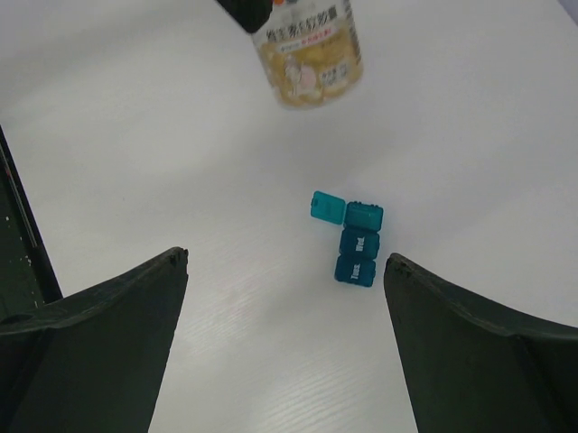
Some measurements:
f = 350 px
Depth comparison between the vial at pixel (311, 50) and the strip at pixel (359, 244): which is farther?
the strip

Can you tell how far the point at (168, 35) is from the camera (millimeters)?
441 mm

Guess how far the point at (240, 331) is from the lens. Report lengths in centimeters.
37.1 cm

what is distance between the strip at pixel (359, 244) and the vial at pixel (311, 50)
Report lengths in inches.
9.5 in

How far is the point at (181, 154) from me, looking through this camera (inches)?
16.1 in

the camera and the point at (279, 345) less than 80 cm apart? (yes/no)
yes

